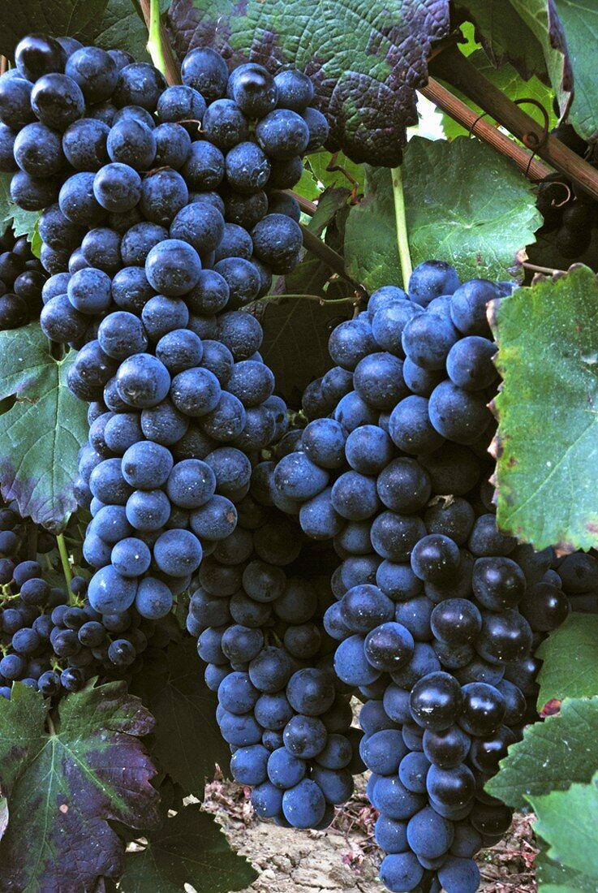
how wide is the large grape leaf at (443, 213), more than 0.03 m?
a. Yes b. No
a
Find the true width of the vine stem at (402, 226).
0.003 m
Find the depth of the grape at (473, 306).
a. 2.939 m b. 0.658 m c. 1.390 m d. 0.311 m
d
